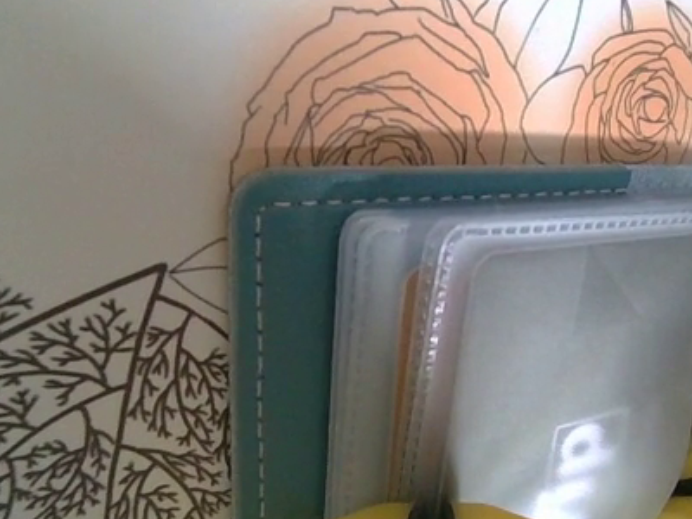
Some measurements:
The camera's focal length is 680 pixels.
Say the depth of the spot at pixel (x=153, y=0).
Answer: 67 mm
If I'm looking through this camera, how far away is the spot at pixel (x=87, y=476)?
Answer: 80 mm
Which one is less deep in the scene, the spot at pixel (x=49, y=102) or the spot at pixel (x=481, y=144)?
Answer: the spot at pixel (x=49, y=102)
What's the distance to the spot at pixel (x=685, y=146) from the camera position?
Answer: 103 mm
What is the distance between the camera and the spot at pixel (x=410, y=139)?
Answer: 83 mm
Can you tell how far the spot at pixel (x=566, y=350) is from the camera?
Answer: 90 mm
